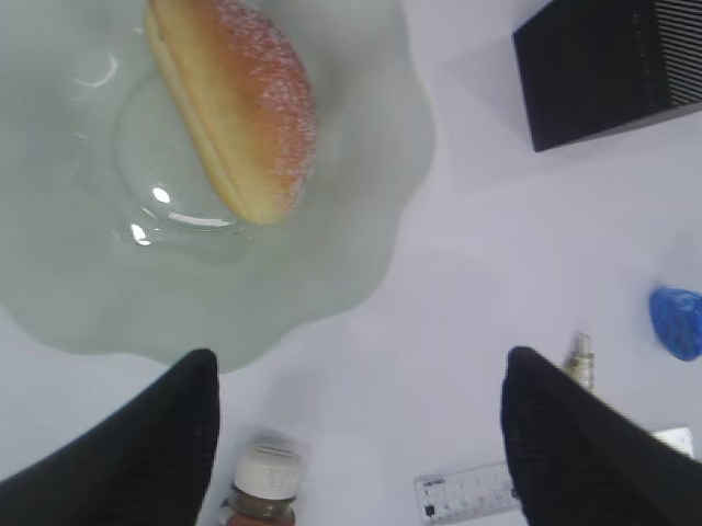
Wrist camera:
[request] In the end effector's frame, what displacement reaches the bread located at x=233, y=71, in cm?
[reply] 5.3 left, 5.9 up, 13.8 forward
[request] What direction, left or right, puts the gripper in line with the plate located at x=125, y=258?
[reply] left
